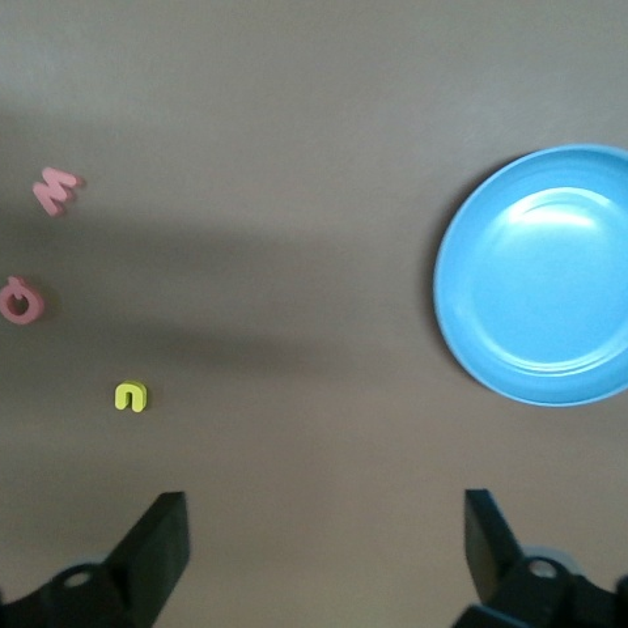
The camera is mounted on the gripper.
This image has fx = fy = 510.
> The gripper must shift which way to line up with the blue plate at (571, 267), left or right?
Confirmed: right.
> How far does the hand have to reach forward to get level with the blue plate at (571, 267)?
9.3 in.
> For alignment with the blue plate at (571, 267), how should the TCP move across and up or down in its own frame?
Shift 7.0 in to the right and 2.8 in up.
